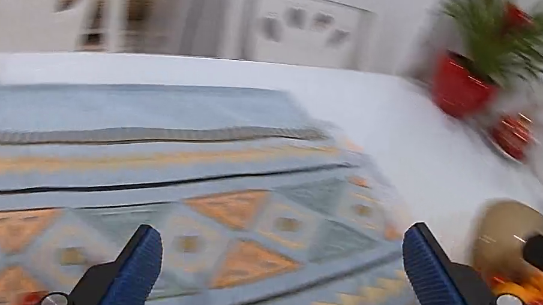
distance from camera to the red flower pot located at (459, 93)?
Approximately 72.2 cm.
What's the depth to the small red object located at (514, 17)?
Approximately 63.9 cm.
